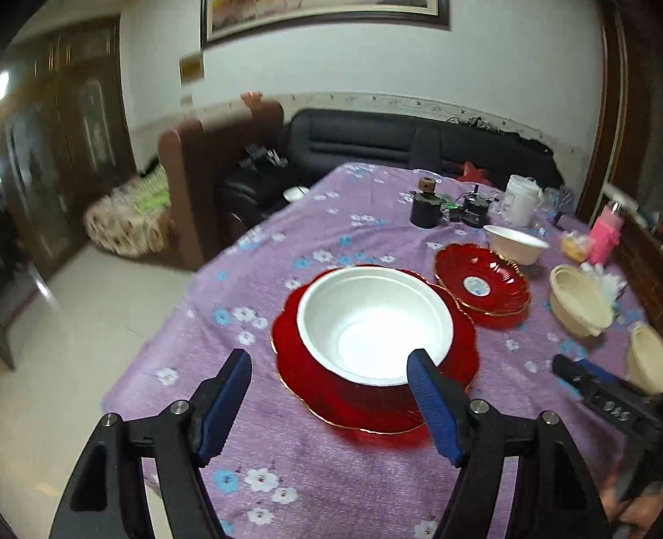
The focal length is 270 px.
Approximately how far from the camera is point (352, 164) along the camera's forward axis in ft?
2.542

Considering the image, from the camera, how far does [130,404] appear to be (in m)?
0.195

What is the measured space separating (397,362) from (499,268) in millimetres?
253

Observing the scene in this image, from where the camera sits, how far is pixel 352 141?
1.502 m

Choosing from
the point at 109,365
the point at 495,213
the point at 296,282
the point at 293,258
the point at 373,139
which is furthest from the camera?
the point at 373,139

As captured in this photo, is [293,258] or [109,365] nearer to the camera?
[293,258]

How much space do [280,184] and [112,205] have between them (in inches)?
61.17

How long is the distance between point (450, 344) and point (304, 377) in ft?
0.430

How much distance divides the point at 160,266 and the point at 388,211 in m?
1.714

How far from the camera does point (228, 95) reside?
1753 millimetres

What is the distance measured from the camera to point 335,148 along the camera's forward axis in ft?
5.044

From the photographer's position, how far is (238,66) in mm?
1574

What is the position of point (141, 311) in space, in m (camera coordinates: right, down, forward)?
(-1.141, 0.242, 1.292)

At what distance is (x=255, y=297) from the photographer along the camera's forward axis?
1.104ft

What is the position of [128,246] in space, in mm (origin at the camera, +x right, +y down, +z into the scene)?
(-1505, -194, 1557)

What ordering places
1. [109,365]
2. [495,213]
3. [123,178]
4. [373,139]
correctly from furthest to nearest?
[123,178]
[373,139]
[109,365]
[495,213]

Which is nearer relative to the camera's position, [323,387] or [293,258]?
[323,387]

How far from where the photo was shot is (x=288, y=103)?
66.86 inches

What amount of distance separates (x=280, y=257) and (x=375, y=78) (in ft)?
5.466

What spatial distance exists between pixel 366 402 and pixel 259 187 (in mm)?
1317

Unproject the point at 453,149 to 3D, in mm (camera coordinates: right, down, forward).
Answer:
(712, -707, 1332)

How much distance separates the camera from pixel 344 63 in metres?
1.413

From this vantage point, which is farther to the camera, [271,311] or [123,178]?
[123,178]
